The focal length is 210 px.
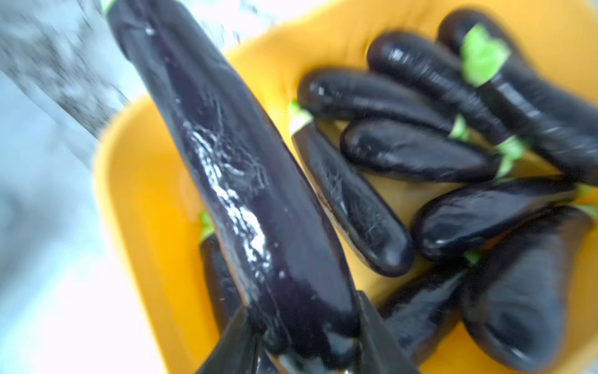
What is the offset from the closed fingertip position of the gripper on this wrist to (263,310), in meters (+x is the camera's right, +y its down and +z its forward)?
(-0.012, -0.014, -0.030)

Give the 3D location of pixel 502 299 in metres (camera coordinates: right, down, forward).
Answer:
(0.114, 0.060, 0.118)

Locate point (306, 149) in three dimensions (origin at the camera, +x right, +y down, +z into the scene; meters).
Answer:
(0.004, -0.027, 0.170)

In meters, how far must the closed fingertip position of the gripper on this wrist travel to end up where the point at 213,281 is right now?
0.081

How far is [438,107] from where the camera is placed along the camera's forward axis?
17.4 cm

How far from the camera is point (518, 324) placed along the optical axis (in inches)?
4.32

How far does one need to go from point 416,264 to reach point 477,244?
44mm

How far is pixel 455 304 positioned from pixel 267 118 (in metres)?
0.168

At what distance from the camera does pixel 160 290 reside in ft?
0.404

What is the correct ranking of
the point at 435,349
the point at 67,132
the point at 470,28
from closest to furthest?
the point at 435,349
the point at 470,28
the point at 67,132

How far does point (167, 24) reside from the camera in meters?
0.071

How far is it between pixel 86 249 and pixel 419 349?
10.89 inches

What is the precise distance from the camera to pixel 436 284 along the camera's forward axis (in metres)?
0.152

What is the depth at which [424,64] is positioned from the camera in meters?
0.173

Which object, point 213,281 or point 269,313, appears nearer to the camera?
point 269,313

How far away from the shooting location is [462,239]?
148mm

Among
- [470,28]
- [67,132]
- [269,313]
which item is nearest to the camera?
[269,313]

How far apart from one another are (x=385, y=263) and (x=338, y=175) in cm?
6.7

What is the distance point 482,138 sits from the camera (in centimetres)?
18.1

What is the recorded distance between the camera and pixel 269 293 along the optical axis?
0.212 ft

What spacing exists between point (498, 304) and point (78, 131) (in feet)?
1.193

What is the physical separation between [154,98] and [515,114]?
234 millimetres

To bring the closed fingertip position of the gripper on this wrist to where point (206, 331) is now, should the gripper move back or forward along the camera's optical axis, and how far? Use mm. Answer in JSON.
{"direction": "forward", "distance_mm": 43}

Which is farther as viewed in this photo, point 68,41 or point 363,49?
point 68,41

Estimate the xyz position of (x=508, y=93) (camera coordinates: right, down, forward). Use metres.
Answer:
(0.157, -0.065, 0.158)

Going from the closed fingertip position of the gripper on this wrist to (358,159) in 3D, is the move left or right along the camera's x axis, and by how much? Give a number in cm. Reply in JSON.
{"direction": "right", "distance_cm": 4.6}

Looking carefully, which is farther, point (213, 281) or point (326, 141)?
point (326, 141)
